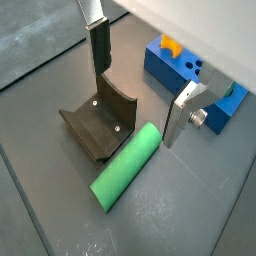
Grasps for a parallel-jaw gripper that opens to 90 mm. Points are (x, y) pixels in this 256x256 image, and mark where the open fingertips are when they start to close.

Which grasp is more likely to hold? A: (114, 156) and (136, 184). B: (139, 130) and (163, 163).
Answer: A

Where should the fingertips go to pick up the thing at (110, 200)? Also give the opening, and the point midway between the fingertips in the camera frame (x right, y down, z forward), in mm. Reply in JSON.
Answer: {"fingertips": [[118, 151], [141, 179]], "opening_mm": 62, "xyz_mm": [8, 54, 300]}

